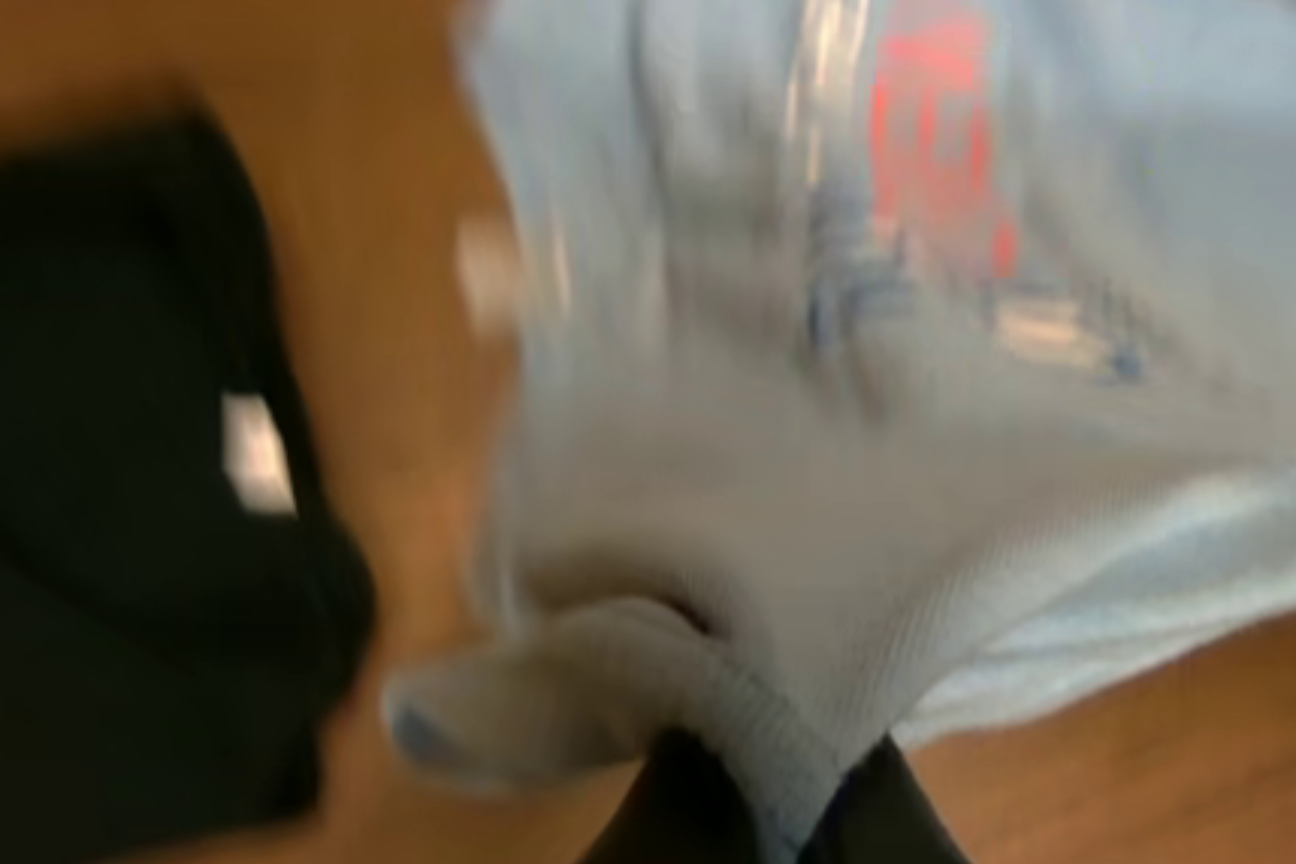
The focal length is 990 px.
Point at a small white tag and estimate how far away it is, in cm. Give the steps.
Location: (252, 442)
Edge pixels: (241, 396), (266, 512)
Size in the image = √((266 - 241)² + (512 - 396)²) = 119 px
Physical size ≈ 3.9 cm
Depth = focal length · physical size / size in the image = 990 · 3.9 / 119 = 32.4 cm
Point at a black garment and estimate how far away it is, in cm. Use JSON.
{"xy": [92, 635], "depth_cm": 29.9}
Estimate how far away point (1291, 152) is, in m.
0.515
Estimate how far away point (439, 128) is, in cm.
45.6
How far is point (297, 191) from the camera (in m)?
0.438
